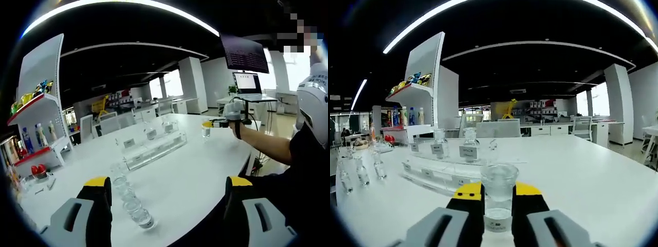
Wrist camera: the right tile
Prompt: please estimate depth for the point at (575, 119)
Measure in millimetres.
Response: The point at (575, 119) sits 1988 millimetres from the camera.

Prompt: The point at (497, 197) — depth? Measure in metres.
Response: The estimated depth of the point at (497, 197) from the camera is 0.093 metres.

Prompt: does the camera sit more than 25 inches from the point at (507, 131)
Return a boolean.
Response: true

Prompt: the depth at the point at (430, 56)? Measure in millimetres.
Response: The z-distance from the camera to the point at (430, 56) is 1103 millimetres.

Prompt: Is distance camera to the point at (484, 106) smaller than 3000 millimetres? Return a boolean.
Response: false

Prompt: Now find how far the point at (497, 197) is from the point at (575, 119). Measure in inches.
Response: distance from the point at (575, 119) to the point at (497, 197) is roughly 99.6 inches

